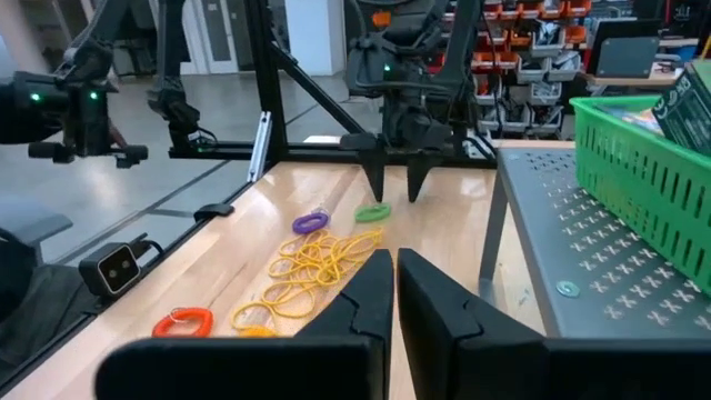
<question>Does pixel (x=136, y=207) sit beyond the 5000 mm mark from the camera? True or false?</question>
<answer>False.</answer>
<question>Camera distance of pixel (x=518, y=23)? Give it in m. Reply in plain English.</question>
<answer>The z-distance from the camera to pixel (x=518, y=23) is 1.940 m.</answer>
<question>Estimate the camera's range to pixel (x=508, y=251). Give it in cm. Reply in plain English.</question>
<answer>The estimated depth of pixel (x=508, y=251) from the camera is 44.4 cm.</answer>
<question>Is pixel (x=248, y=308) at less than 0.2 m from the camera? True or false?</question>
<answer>False.</answer>
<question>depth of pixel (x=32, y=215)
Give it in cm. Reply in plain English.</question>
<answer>The z-distance from the camera to pixel (x=32, y=215) is 75.5 cm.</answer>
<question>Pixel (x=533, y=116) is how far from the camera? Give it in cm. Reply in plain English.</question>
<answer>Measured from the camera, pixel (x=533, y=116) is 210.1 cm away.</answer>
